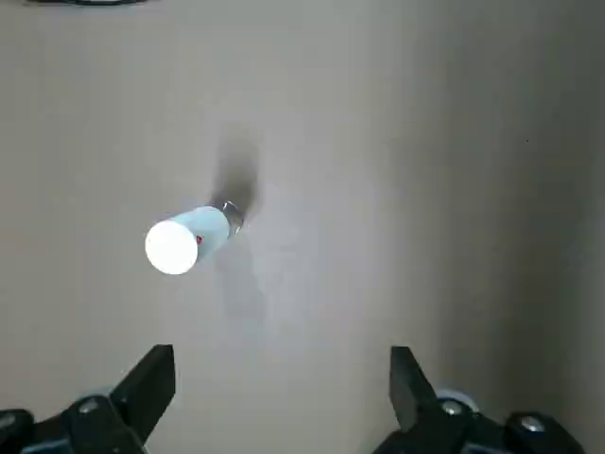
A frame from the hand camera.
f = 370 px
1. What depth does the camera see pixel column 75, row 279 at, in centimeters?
61.4 centimeters
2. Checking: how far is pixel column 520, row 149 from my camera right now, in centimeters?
50.0 centimeters
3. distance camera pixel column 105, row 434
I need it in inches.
3.3 inches
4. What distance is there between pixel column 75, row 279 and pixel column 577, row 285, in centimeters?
78.8 centimeters
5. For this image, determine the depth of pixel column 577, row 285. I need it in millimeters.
529 millimeters
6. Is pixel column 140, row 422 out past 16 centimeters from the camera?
no
